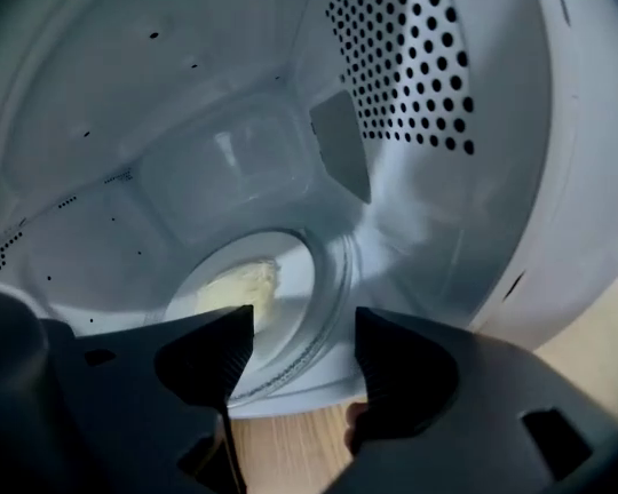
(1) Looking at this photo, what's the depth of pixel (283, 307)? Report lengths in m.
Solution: About 0.121 m.
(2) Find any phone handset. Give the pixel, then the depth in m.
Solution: I can't see the phone handset here.
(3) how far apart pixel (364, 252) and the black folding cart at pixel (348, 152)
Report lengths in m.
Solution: I don't see a black folding cart.
